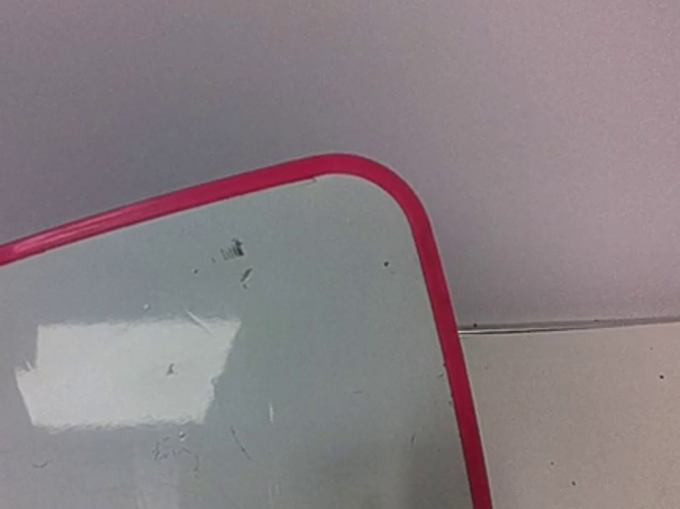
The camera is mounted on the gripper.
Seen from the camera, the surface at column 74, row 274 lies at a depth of 137mm.
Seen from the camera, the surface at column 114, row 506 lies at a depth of 130mm.
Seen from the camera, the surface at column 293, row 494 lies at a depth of 134mm.
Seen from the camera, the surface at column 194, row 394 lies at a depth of 136mm.
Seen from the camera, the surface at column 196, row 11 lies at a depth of 443mm.
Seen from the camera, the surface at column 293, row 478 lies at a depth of 135mm.
